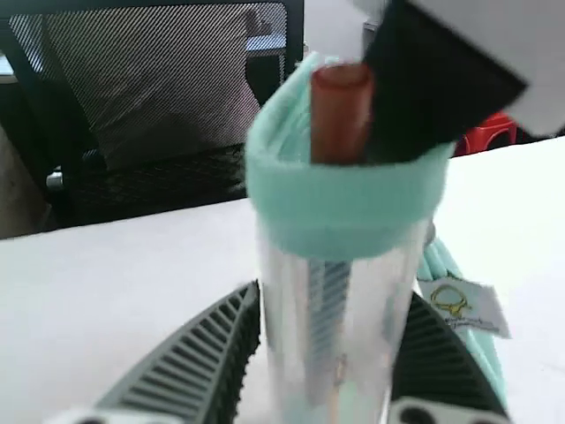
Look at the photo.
Please tell me whether point column 57, row 380 or point column 433, row 326 is farther from the camera.
point column 57, row 380
depth check: point column 434, row 384 vs point column 278, row 33, which is farther
point column 278, row 33
Give me the depth of point column 199, row 281. Answer in millimeters.
359 millimeters
